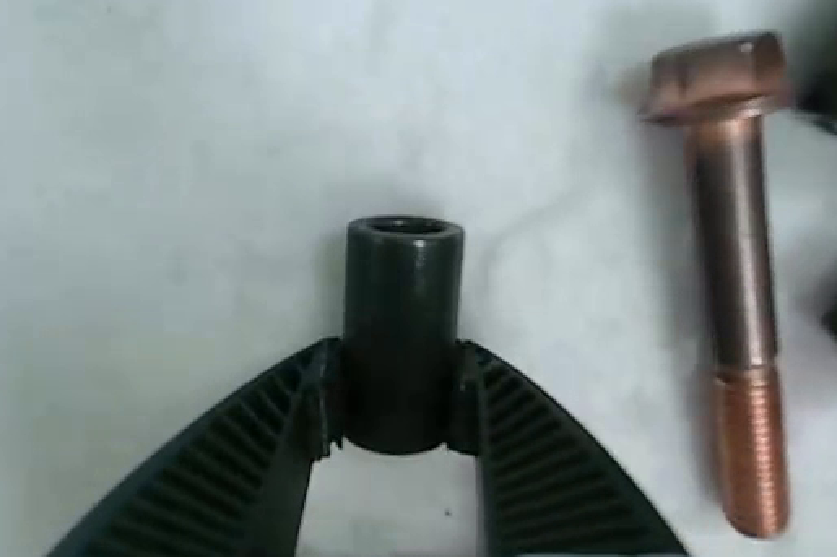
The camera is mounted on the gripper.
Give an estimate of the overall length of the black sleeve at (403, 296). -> It's 4.1 centimeters long.
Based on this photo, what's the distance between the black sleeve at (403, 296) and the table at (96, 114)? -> Best guess: 6.5 centimeters.
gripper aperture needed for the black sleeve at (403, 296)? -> Somewhere near 1.9 centimeters.
